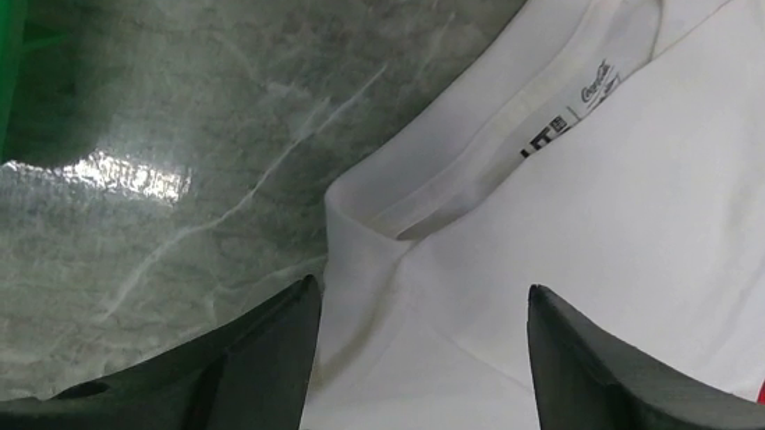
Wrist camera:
The gripper's remaining advance to be level with the thin fabric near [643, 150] is 3.6 in.
The left/right gap between the gripper fingers and the thin fabric measures 3.5 in right.
